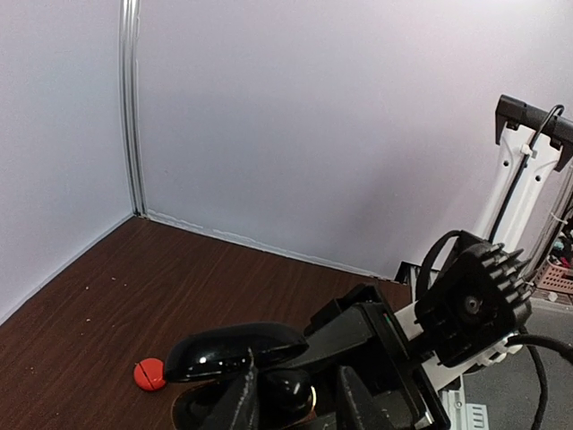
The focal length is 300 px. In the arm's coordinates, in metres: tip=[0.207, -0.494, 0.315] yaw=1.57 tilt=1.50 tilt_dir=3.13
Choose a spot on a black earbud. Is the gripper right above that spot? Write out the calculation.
Black earbud: pixel (286, 390)
Where the gripper would land: (296, 385)
Error right in the image ≈ -0.004 m
Error up in the image ≈ -0.002 m
Image right, in the arm's axes = (cos(yaw), sin(yaw)) = (cos(1.57), sin(1.57)) = (0.001, 1.000)
Image up, in the arm's axes = (-sin(yaw), cos(yaw)) = (-1.000, 0.001)
Move = error right * image right + error up * image up = -0.004 * (0.001, 1.000) + (-0.002) * (-1.000, 0.001) = (0.002, -0.004) m
New position = tip + move = (0.207, -0.494) + (0.002, -0.004) = (0.209, -0.498) m
Length of the move = sqrt(0.002^2 + (-0.004)^2) = 0.004 m
Lined up (within 0.02 m)? 0.004 < 0.02, so yes
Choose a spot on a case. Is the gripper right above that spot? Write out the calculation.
Case: pixel (235, 349)
Where the gripper would land: (296, 385)
Error right in the image ≈ -0.022 m
Error up in the image ≈ 0.006 m
Image right, in the arm's axes = (cos(yaw), sin(yaw)) = (cos(1.57), sin(1.57)) = (0.001, 1.000)
Image up, in the arm's axes = (-sin(yaw), cos(yaw)) = (-1.000, 0.001)
Move = error right * image right + error up * image up = -0.022 * (0.001, 1.000) + 0.006 * (-1.000, 0.001) = (-0.006, -0.022) m
New position = tip + move = (0.207, -0.494) + (-0.006, -0.022) = (0.201, -0.516) m
Length of the move = sqrt((-0.006)^2 + (-0.022)^2) = 0.023 m
Lined up (within 0.02 m)? 0.023 >= 0.02, so no
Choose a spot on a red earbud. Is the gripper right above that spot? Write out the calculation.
Red earbud: pixel (149, 374)
Where the gripper would land: (296, 385)
Error right in the image ≈ -0.180 m
Error up in the image ≈ 0.150 m
Image right, in the arm's axes = (cos(yaw), sin(yaw)) = (cos(1.57), sin(1.57)) = (0.001, 1.000)
Image up, in the arm's axes = (-sin(yaw), cos(yaw)) = (-1.000, 0.001)
Move = error right * image right + error up * image up = -0.180 * (0.001, 1.000) + 0.150 * (-1.000, 0.001) = (-0.150, -0.180) m
New position = tip + move = (0.207, -0.494) + (-0.150, -0.180) = (0.057, -0.674) m
Length of the move = sqrt((-0.150)^2 + (-0.180)^2) = 0.234 m
Lined up (within 0.02 m)? 0.234 >= 0.02, so no
